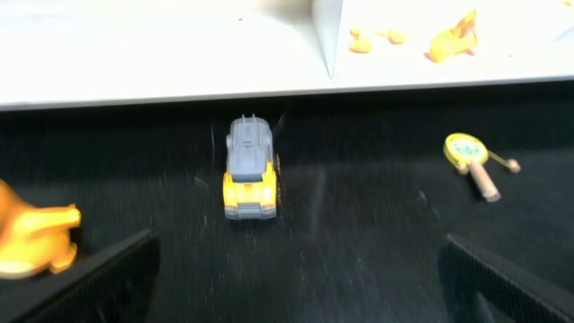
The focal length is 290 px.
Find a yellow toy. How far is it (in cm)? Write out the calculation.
Position in the image: (453, 41)
Endpoints: (449, 29), (464, 51)
Size in pixels = sqrt((464 - 449)^2 + (51 - 29)^2) = 27 px
Real size: about 3.4 cm
Distance = focal length * real size / size in pixels = 290 * 3.4 / 27 = 36.5 cm
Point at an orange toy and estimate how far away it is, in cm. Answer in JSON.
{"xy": [37, 247], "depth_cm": 27.1}
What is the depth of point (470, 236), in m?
0.32
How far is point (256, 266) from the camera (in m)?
0.30
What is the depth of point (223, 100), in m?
0.47
